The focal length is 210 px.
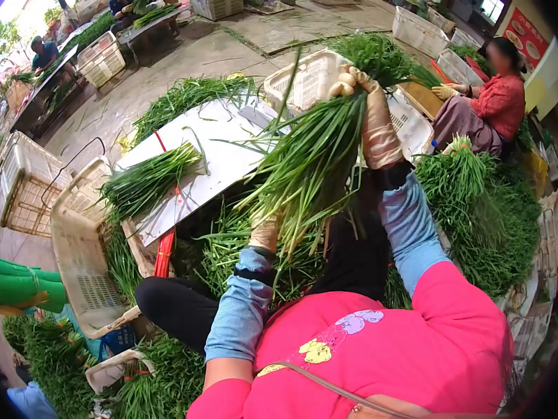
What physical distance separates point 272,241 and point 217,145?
0.449 m

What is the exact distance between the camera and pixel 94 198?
32.88 inches

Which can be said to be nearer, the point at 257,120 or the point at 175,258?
the point at 257,120

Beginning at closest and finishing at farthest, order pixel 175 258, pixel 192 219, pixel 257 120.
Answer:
pixel 192 219 → pixel 257 120 → pixel 175 258

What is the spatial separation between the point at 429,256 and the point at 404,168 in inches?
5.95

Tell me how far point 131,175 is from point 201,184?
0.875ft

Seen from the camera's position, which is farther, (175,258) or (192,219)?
(175,258)

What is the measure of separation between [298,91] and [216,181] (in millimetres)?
660

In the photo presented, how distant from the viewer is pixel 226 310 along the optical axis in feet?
1.195

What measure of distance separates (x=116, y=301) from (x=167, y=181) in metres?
0.728

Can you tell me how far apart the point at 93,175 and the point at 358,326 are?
3.726ft

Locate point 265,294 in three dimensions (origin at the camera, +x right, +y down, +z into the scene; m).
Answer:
(-0.026, 0.178, 0.425)

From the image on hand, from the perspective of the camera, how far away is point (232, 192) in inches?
27.27

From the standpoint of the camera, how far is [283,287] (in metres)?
0.615

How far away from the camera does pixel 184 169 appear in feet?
2.118

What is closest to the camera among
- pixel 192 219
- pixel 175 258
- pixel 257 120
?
pixel 192 219

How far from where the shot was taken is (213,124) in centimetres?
75.2

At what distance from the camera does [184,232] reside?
0.701 meters

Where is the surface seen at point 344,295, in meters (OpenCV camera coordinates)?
(0.137, 0.181, 0.408)

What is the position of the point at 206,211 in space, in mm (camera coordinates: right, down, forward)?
(-242, 9, 688)

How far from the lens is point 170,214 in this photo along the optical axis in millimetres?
636

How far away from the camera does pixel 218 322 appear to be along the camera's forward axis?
1.157ft

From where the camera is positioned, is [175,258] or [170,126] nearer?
[170,126]
